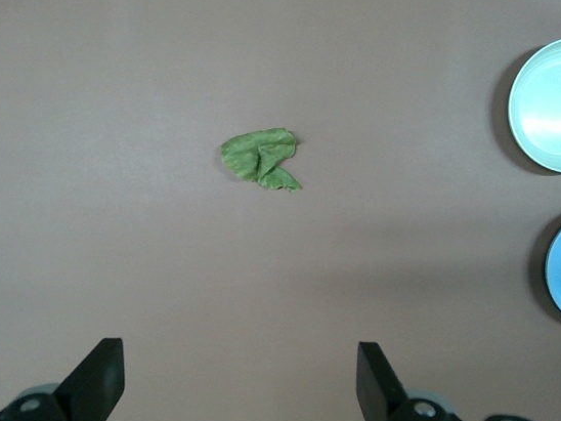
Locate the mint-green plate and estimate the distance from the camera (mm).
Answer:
(554, 106), 609 mm

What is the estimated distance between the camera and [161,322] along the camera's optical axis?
63.4cm

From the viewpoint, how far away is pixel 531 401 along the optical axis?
648mm

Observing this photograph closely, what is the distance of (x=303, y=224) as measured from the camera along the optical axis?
0.627 metres

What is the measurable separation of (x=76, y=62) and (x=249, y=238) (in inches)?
15.20

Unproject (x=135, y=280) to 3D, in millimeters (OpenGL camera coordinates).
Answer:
(-233, -112, -629)

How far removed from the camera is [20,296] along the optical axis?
629mm

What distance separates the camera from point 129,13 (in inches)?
23.75

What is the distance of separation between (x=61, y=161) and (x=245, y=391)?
47.4 cm

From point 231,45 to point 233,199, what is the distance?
23.7cm

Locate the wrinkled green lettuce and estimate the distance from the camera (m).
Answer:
(260, 158), 0.603 m

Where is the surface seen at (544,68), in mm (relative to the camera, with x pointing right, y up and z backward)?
(394, 213, -604)

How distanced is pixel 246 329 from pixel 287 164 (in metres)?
0.271

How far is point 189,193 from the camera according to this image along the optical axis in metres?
0.622

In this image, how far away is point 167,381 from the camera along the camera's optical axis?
2.100ft

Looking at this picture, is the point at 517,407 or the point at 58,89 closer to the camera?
the point at 58,89

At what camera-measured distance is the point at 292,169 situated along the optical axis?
62.2 centimetres
